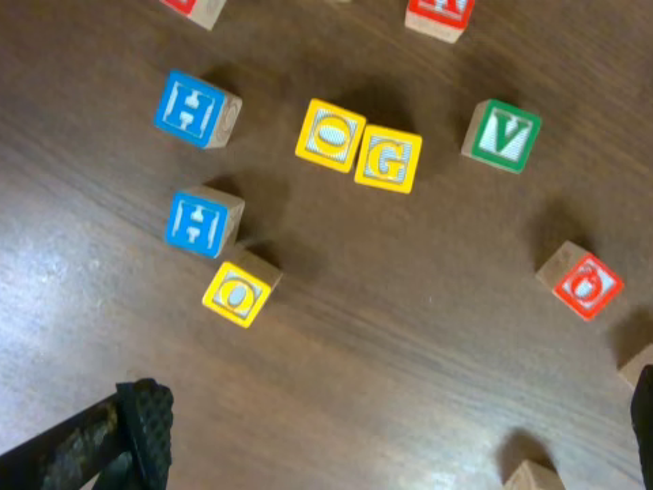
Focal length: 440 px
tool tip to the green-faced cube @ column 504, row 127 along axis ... 166 mm.
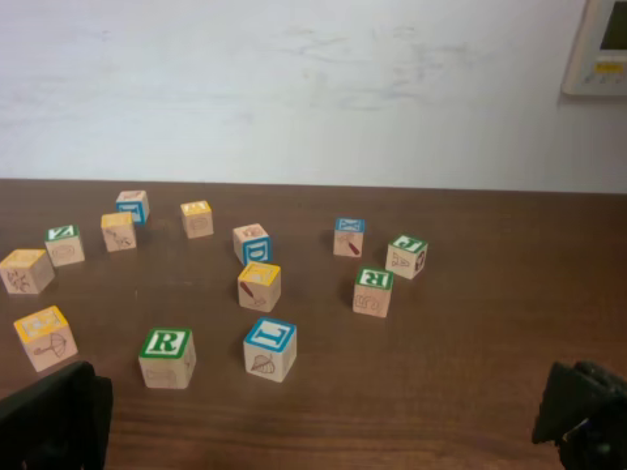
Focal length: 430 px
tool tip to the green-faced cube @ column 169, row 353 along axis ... 161 mm.
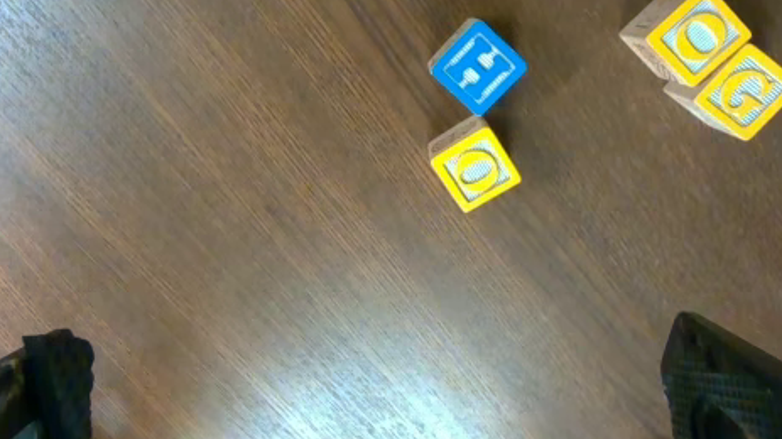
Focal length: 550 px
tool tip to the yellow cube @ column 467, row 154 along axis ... 151 mm.
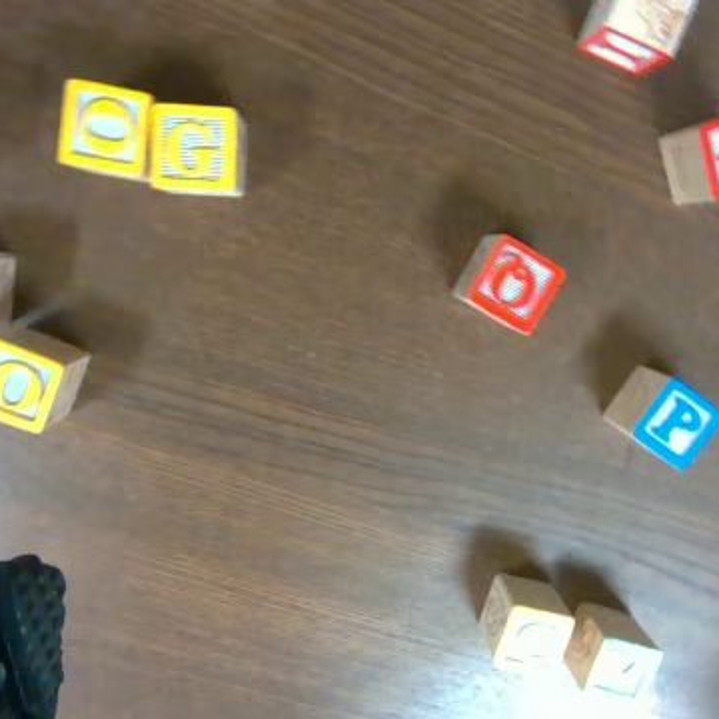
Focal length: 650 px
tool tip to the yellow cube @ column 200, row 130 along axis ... 182 mm.
